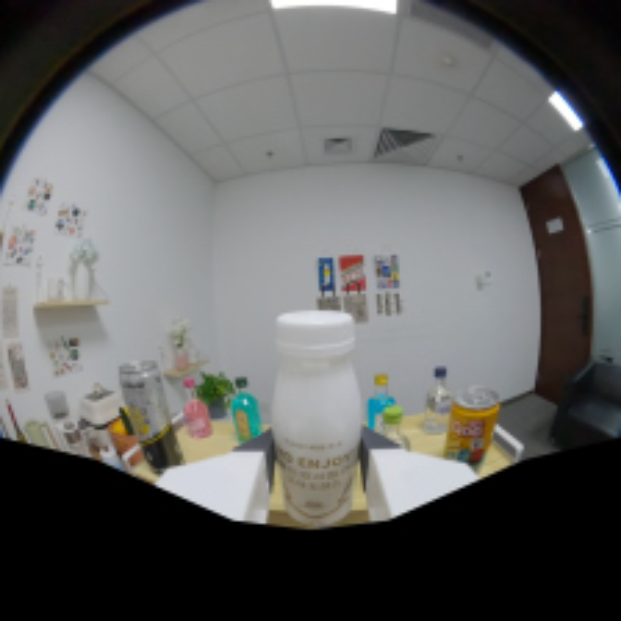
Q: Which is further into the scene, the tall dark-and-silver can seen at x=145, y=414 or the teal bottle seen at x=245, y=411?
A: The teal bottle.
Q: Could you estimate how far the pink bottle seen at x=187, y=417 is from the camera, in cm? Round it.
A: 32 cm.
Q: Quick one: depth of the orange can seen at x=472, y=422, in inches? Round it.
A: 7 in.
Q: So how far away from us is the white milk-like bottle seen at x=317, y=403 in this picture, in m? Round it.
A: 0.09 m.
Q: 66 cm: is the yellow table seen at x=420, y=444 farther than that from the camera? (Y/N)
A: N.
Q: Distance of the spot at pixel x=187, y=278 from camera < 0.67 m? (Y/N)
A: N.
